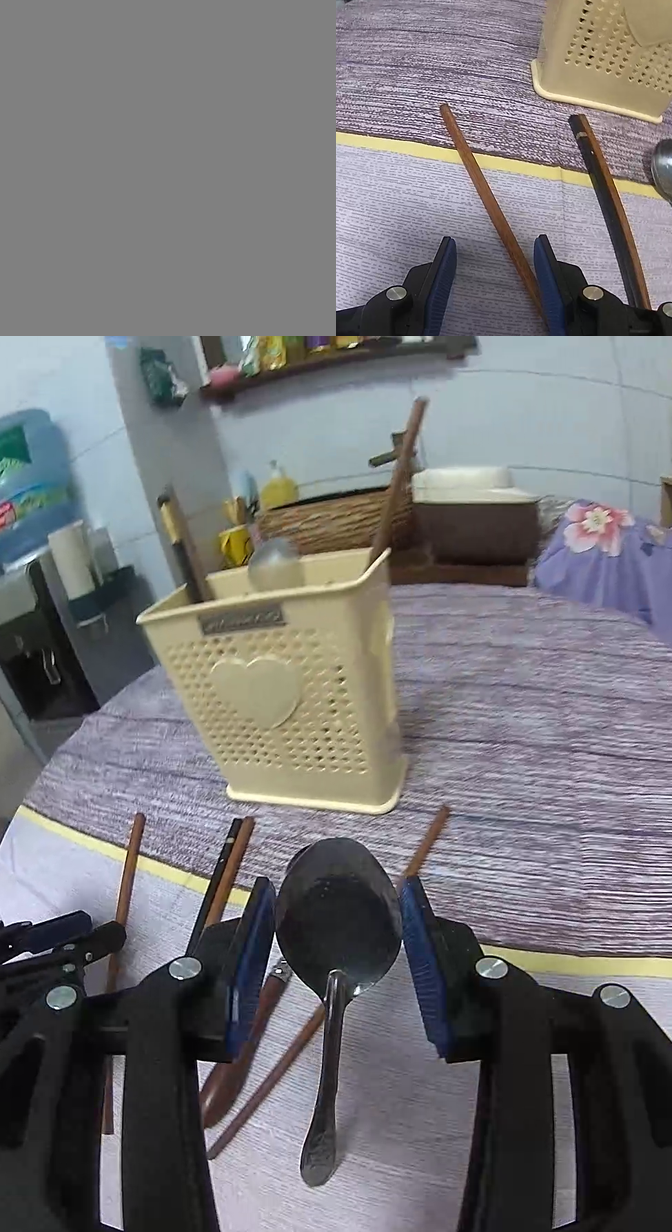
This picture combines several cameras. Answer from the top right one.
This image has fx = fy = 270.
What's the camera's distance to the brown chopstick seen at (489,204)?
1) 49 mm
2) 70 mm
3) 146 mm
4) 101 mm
3
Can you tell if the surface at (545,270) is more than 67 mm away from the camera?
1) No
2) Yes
2
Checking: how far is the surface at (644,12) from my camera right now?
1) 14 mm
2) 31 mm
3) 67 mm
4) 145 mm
4
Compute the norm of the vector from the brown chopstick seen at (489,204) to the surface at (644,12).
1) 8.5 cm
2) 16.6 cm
2
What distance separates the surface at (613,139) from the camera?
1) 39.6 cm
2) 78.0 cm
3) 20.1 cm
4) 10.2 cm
3
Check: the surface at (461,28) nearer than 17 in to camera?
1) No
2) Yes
2
